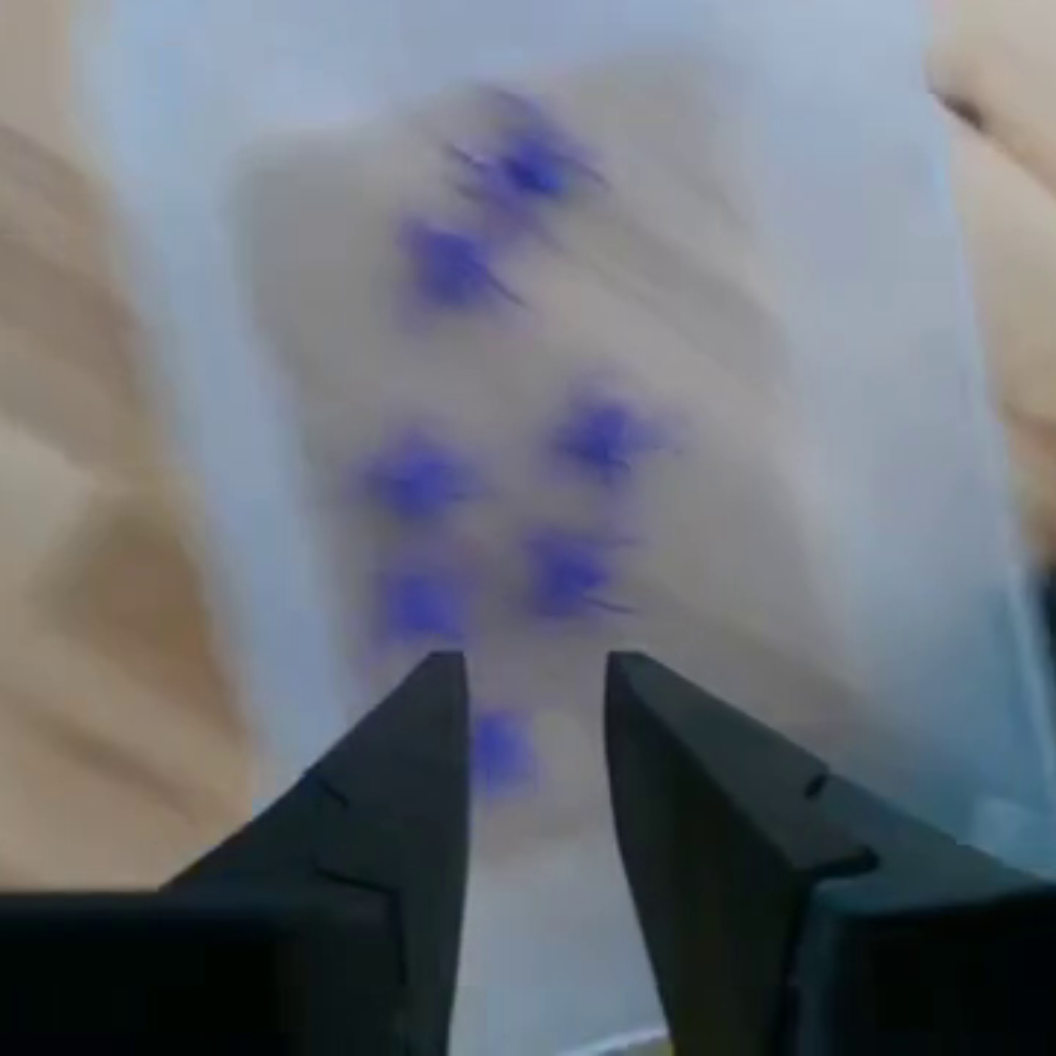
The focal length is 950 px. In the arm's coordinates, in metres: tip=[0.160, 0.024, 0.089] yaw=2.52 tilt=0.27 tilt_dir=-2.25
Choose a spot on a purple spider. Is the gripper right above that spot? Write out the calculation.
Purple spider: pixel (418, 479)
Going straight down, the gripper lands at: (502, 565)
Gap right in the picture ≈ -0.019 m
Gap up in the picture ≈ 0.020 m
Picture right, in the arm's axes = (cos(yaw), sin(yaw)) = (cos(2.52), sin(2.52)) = (-0.813, 0.582)
Picture up, in the arm's axes = (-sin(yaw), cos(yaw)) = (-0.582, -0.813)
Move = gap right × picture right + gap up × picture up = -0.019 × (-0.813, 0.582) + 0.020 × (-0.582, -0.813) = (0.004, -0.027) m
New position = tip + move = (0.160, 0.024) + (0.004, -0.027) = (0.164, -0.003) m
Distance to move = √(0.004² + (-0.027)²) = 0.027 m
Lined up (within 0.02 m)? 0.027 ≥ 0.02, so no
